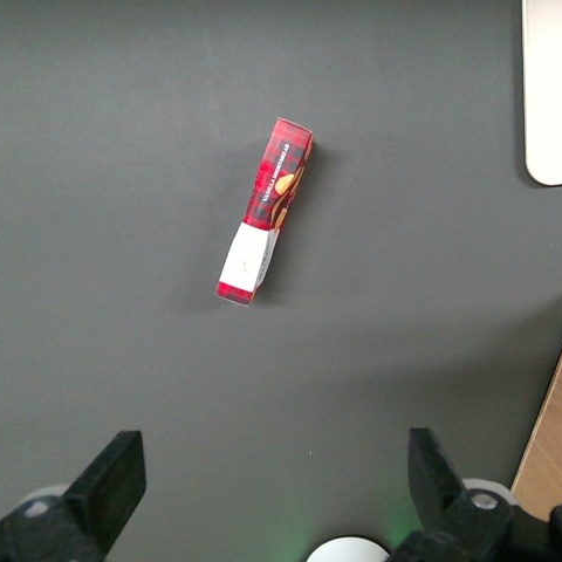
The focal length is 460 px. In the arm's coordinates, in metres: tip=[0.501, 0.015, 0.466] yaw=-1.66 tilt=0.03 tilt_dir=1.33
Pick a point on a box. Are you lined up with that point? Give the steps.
Box: pixel (266, 211)
Going straight down, the gripper lands at: (304, 271)
Error right in the image ≈ -0.039 m
Error up in the image ≈ 0.080 m
Image right, in the arm's axes = (cos(yaw), sin(yaw)) = (cos(-1.66), sin(-1.66)) = (-0.089, -0.996)
Image up, in the arm's axes = (-sin(yaw), cos(yaw)) = (0.996, -0.089)
Move = error right × image right + error up × image up = -0.039 × (-0.089, -0.996) + 0.080 × (0.996, -0.089) = (0.083, 0.032) m
Goal = tip + move = (0.501, 0.015) + (0.083, 0.032) = (0.584, 0.047) m
Distance to move = √(0.083² + 0.032²) = 0.089 m
Lined up (within 0.02 m)? 0.089 ≥ 0.02, so no
